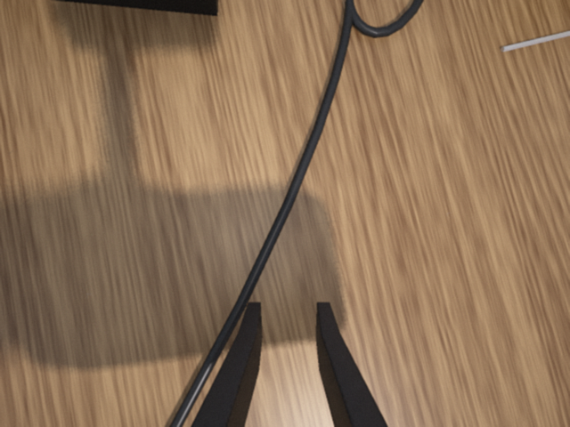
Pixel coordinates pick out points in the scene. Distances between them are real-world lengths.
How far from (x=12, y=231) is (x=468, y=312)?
229 millimetres

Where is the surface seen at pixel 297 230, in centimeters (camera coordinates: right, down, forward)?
(0.6, 0.9, 16.8)

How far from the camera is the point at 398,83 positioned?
0.18m

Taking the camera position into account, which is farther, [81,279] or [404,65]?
[404,65]

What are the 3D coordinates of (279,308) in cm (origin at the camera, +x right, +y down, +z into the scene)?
(-0.3, 4.7, 16.3)

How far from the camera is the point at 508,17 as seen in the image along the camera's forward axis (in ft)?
0.65

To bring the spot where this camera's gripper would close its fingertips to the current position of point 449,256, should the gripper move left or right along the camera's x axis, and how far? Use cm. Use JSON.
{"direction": "right", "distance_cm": 8.7}

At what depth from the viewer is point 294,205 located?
0.557ft

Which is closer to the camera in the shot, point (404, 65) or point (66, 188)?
point (66, 188)

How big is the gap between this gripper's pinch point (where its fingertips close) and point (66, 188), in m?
0.12

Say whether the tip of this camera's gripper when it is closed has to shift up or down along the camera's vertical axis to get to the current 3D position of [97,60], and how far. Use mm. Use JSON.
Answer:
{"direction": "up", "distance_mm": 124}

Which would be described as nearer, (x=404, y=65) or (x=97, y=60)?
(x=97, y=60)

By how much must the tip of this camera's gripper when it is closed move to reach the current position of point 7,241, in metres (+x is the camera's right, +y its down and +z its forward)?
(-0.129, -0.034, 0.007)

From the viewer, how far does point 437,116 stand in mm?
186

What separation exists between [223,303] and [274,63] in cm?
12.8

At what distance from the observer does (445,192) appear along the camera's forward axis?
18.1 cm

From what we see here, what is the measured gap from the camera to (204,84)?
17.1 centimetres

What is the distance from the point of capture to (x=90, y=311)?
0.15 metres

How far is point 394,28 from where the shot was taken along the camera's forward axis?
0.601 ft

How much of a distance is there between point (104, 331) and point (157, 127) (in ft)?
0.33

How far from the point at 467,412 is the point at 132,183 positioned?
205 mm

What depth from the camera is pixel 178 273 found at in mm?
159

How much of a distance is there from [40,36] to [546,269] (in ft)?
0.96

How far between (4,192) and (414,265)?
204mm

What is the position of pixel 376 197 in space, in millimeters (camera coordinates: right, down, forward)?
(49, -9, 176)
